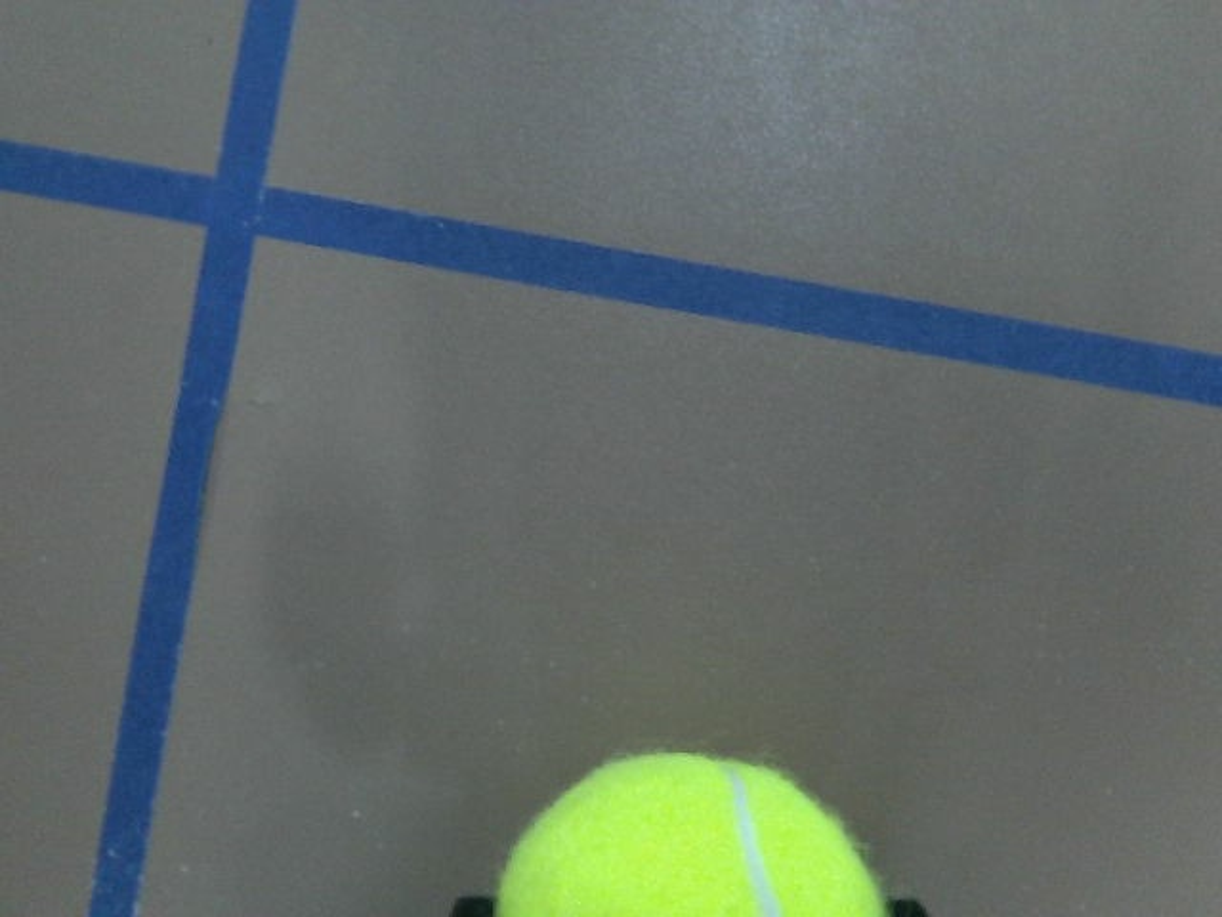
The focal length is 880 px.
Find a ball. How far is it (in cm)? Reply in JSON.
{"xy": [663, 835], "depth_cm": 13.0}
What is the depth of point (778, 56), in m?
0.177
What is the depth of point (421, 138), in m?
0.178
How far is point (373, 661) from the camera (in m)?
0.181
